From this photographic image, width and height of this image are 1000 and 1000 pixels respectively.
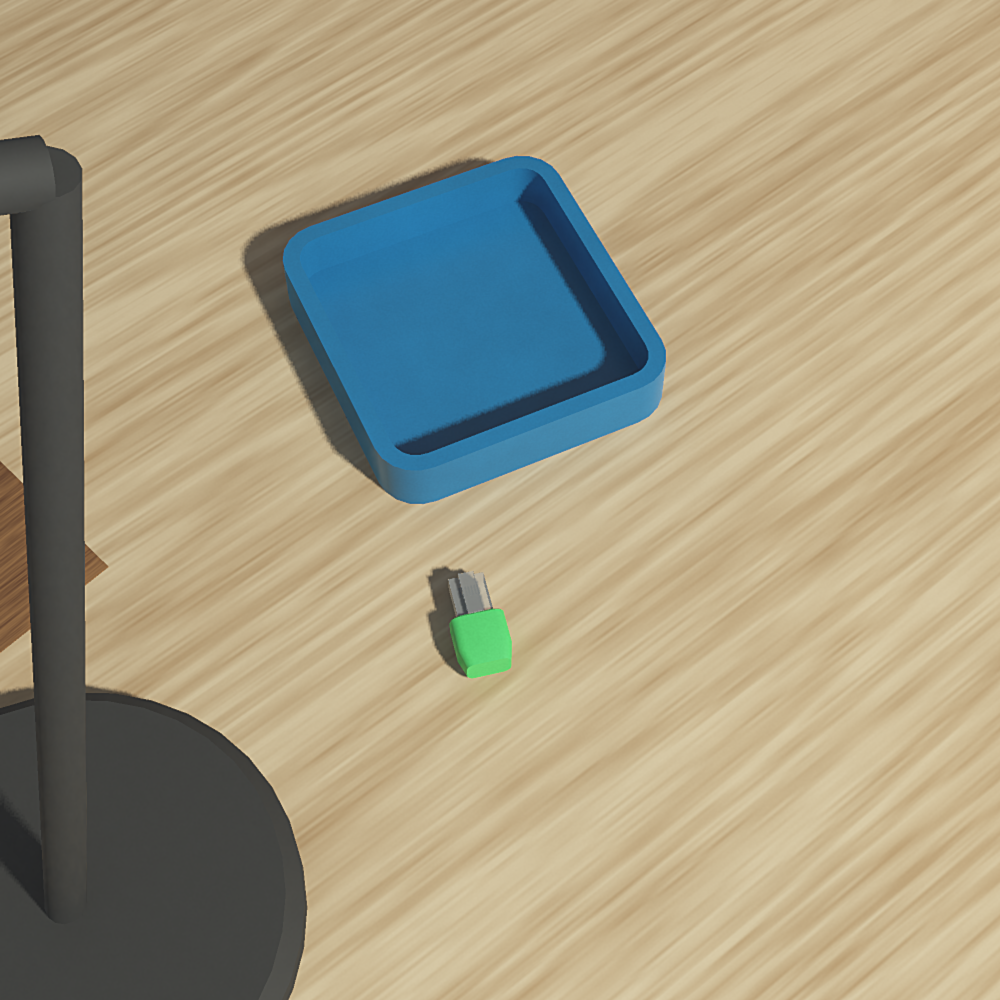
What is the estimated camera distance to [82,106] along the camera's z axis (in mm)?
723

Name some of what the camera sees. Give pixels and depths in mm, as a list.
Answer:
- plug [478, 627]: 591 mm

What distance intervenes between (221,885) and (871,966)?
19.0 centimetres

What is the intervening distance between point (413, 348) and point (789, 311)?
0.14m

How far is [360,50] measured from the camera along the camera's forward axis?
0.74 metres

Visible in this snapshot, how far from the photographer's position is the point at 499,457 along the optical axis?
62.4 centimetres

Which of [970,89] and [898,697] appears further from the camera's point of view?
[970,89]

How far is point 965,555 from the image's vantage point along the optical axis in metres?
0.62

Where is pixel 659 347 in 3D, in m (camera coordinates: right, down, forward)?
(0.054, -0.052, 0.636)

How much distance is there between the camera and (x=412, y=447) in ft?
2.09

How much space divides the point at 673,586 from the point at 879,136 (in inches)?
8.41

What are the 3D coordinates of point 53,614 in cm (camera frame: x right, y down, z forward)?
(-9.6, 2.5, 40.2)

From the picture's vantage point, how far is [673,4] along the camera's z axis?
29.52 inches

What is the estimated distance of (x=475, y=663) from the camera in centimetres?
58.6

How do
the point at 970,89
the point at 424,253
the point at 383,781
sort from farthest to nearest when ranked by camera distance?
the point at 970,89, the point at 424,253, the point at 383,781

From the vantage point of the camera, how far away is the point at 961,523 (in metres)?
0.62

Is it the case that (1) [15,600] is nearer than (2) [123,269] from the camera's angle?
Yes

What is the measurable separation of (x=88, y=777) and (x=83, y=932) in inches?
1.88
